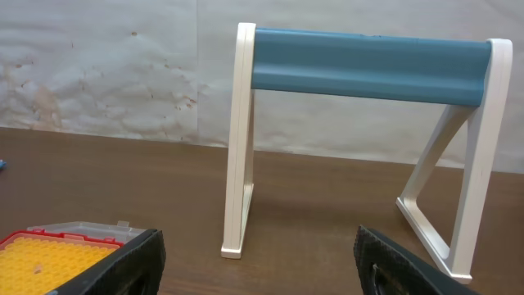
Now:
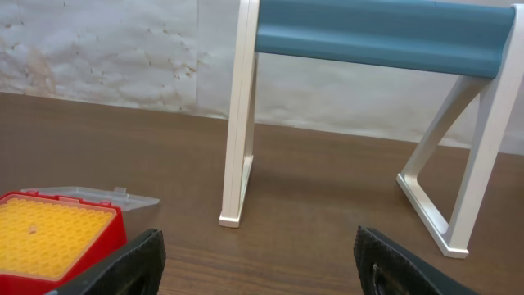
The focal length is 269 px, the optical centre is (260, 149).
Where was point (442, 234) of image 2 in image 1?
[444, 259]
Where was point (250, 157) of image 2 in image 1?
[250, 186]
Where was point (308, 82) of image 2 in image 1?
[305, 109]
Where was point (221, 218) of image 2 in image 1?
[223, 249]
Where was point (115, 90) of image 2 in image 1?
[118, 122]
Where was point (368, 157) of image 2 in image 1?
[367, 181]
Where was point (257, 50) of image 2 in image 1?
[253, 87]
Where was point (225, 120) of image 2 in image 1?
[225, 149]
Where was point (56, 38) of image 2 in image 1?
[63, 75]
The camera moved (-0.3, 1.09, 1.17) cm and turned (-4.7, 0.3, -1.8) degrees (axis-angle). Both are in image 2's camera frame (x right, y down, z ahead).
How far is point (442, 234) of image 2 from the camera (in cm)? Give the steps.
Same point in image 1: (444, 259)
Lens distortion: small
Without the rotation = (444, 259) rotated by (4.7, -0.3, 1.8) degrees = (433, 239)
Shift in x = 433 − 442 = -9 px, too small to triangulate
Depth by eye ≈ 34.3 cm
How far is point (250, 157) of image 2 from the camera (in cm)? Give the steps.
Same point in image 1: (250, 186)
Lens distortion: small
Without the rotation = (250, 186) rotated by (4.7, -0.3, 1.8) degrees = (248, 163)
Shift in y = 163 − 157 = 6 px, too small to triangulate
Depth by eye ≈ 47.5 cm
